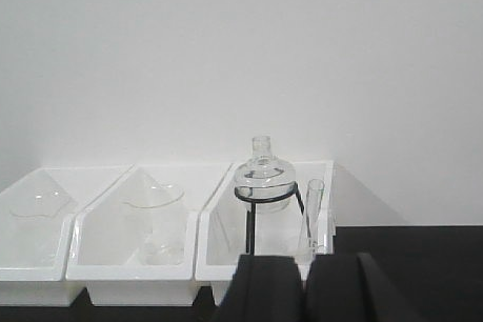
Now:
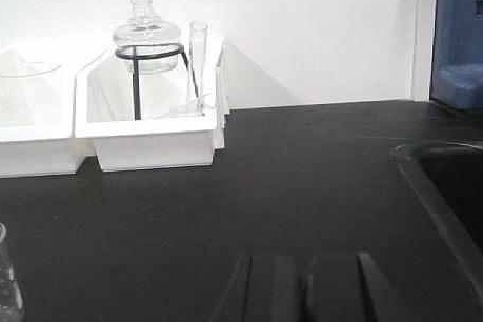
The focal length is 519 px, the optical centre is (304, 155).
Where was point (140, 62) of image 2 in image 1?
[257, 205]
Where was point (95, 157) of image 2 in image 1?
[209, 288]
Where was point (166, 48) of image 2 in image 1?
[282, 190]
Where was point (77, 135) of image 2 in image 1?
[197, 278]
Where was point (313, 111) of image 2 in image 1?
[420, 235]
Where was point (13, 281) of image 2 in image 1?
out of view
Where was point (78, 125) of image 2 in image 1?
[198, 268]
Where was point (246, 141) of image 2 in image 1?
hidden
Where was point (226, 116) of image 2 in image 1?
[332, 236]
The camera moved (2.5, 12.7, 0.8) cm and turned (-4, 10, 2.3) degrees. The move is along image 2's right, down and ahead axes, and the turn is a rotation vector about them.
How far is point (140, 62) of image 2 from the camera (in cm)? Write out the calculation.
In image 1: (257, 205)
Lens distortion: small
Without the rotation = (257, 205) rotated by (4, -10, -2.3) degrees = (165, 173)
Shift in y = 173 − 62 = 111 px
Pixels from centre = 173 − 155 = 18 px
Depth = (focal length × move down − pixels from centre × move ahead) / shift = (519 × 12.7 − 18 × 0.8) / 111 = (6591.3 − 14.4) / 111 = 6576.9 / 111 = 59.3 cm
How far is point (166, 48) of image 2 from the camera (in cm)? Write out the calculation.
In image 1: (282, 190)
Lens distortion: small
Without the rotation = (282, 190) rotated by (4, -10, -2.3) degrees = (191, 157)
Shift in y = 157 − 48 = 109 px
Pixels from centre = 157 − 155 = 2 px
Depth = (focal length × move down − pixels from centre × move ahead) / shift = (519 × 12.7 − 2 × 0.8) / 109 = (6591.3 − 1.6) / 109 = 6589.7 / 109 = 60.5 cm
